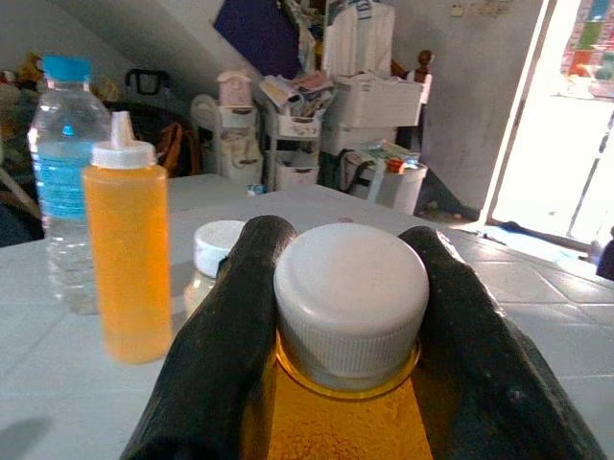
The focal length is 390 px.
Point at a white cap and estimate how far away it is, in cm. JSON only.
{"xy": [352, 285], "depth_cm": 6.6}
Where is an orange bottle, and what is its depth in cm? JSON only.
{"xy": [125, 182], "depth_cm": 24.7}
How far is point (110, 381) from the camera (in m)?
0.27
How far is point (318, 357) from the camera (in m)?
0.07
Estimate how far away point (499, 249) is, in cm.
59.2
